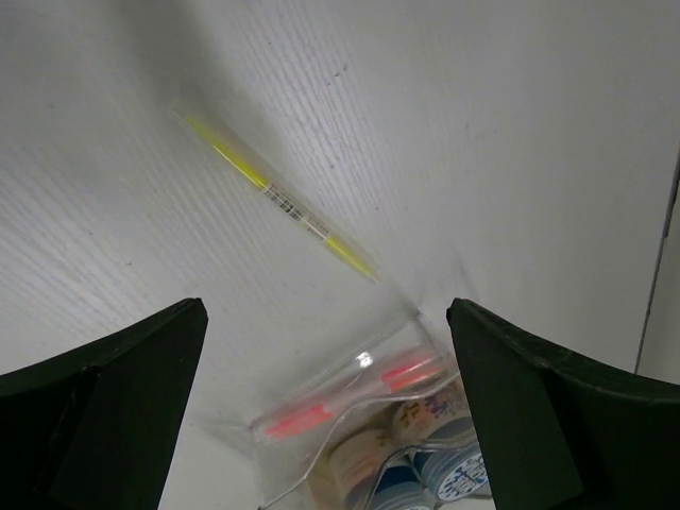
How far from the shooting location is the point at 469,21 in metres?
0.203

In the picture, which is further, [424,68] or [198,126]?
[424,68]

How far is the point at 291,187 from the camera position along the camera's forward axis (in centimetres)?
21.4

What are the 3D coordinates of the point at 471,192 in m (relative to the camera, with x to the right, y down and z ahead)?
(0.081, -0.043, 0.262)

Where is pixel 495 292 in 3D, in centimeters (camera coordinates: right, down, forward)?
(12.1, 2.5, 32.8)

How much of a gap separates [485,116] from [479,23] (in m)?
0.049

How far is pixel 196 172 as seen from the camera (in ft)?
0.628

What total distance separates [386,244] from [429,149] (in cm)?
6.2

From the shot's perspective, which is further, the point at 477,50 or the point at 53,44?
the point at 477,50

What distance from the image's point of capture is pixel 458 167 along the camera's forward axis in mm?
248

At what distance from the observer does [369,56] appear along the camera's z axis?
0.636 feet

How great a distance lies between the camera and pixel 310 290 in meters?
0.255

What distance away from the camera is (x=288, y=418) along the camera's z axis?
30.4 cm

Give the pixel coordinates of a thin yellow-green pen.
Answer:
[282, 198]

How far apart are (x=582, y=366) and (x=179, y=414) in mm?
110

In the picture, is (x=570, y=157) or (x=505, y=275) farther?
(x=505, y=275)

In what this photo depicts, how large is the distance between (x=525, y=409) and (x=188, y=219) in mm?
169

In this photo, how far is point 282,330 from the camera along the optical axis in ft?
0.864
